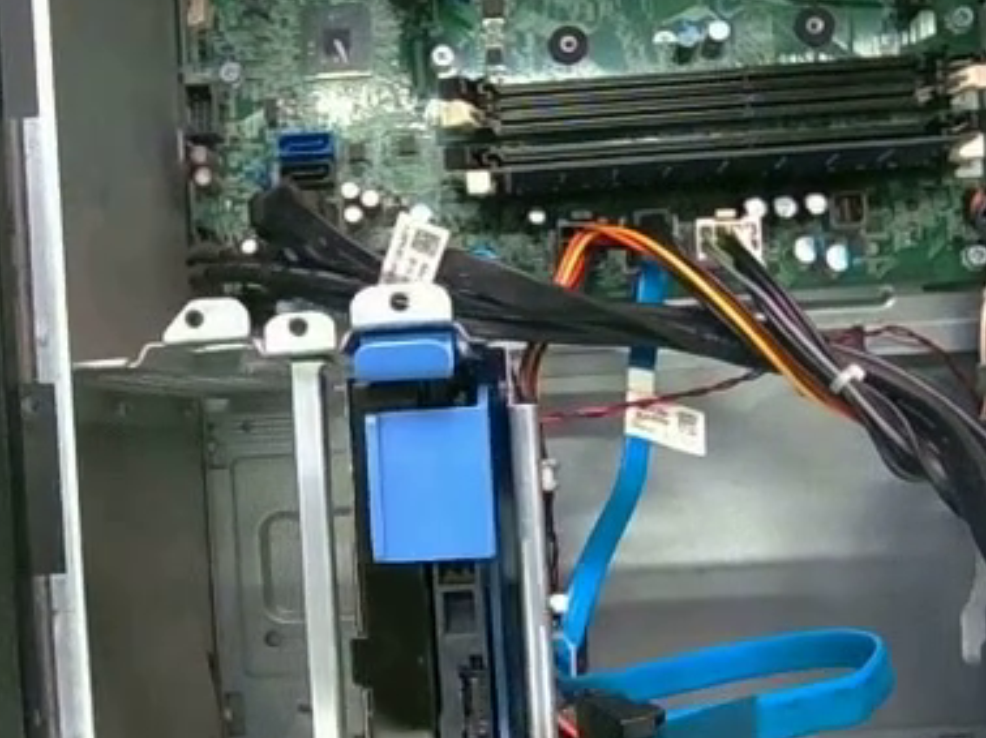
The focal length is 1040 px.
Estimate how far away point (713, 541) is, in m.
0.338
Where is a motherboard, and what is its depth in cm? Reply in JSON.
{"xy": [515, 14], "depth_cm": 32.2}
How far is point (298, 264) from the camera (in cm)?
27.6
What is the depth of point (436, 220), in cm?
32.2
